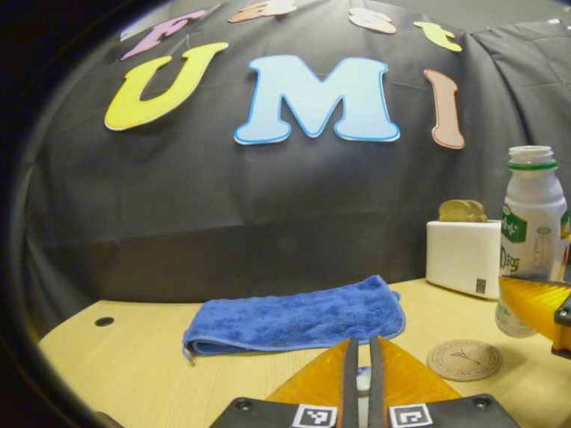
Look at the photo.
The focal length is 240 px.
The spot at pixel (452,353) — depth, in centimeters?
About 17.8 cm.
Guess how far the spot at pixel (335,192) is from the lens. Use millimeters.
About 510 mm.
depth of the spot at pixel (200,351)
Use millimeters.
Close to 275 mm.
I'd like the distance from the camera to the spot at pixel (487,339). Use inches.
Its depth is about 7.0 in.
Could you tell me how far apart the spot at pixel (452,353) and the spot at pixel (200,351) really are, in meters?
It comes to 0.340 m.
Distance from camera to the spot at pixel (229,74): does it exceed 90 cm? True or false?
False
